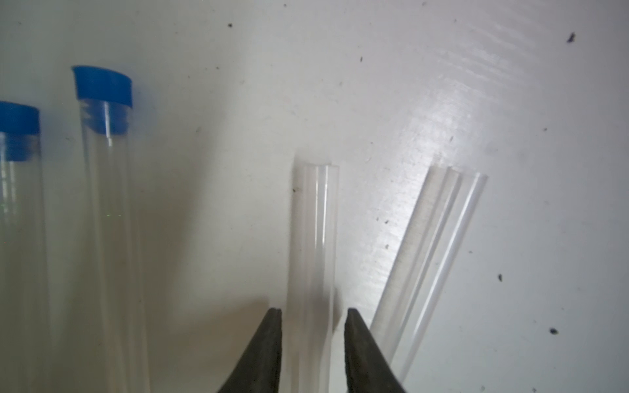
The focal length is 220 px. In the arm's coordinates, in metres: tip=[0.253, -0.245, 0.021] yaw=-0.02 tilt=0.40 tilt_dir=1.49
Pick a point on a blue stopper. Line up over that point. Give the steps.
Blue stopper: at (102, 85)
Spot straight below the gripper: (313, 309)
Offset right in the picture ~ -0.078 m
Offset up in the picture ~ 0.089 m
Picture right, in the arm's axes = (cos(yaw), sin(yaw)) = (cos(-0.02), sin(-0.02)) = (1.000, -0.020)
Picture up, in the arm's axes = (-sin(yaw), cos(yaw)) = (0.020, 1.000)
Move = offset right * picture right + offset up * picture up = -0.078 * (1.000, -0.020) + 0.089 * (0.020, 1.000) = (-0.076, 0.091) m
Target = tip + move = (0.253, -0.245) + (-0.076, 0.091) = (0.177, -0.154) m
Distance to move = sqrt((-0.076)**2 + 0.091**2) = 0.119 m
Already lined up (within 0.02 m)? 0.119 >= 0.02, so no
